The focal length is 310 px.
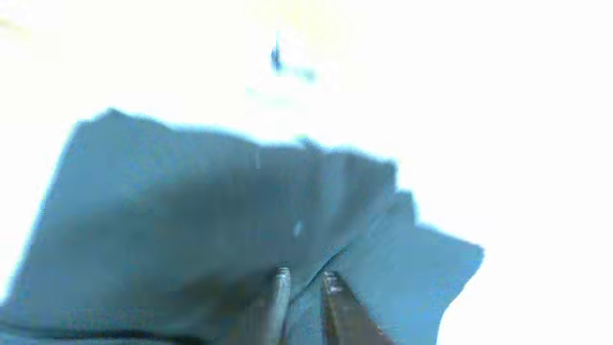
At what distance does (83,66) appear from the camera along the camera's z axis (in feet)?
0.850

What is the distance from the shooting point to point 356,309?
68mm

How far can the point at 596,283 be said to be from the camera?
0.827ft

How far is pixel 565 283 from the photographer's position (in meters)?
0.250

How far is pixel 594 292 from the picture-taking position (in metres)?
0.249

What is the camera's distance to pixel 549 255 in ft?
0.845

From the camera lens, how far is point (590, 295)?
0.248 m
